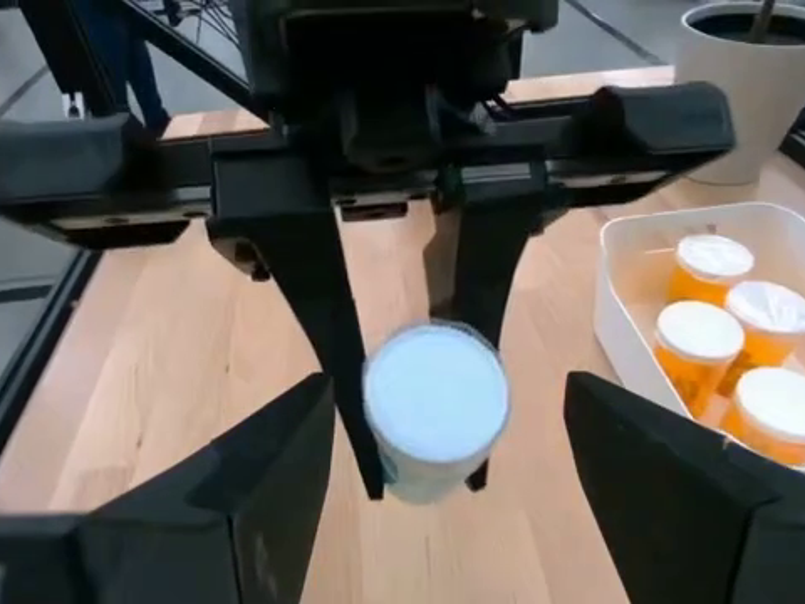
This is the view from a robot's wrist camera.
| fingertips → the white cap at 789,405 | 9.3 inches. |
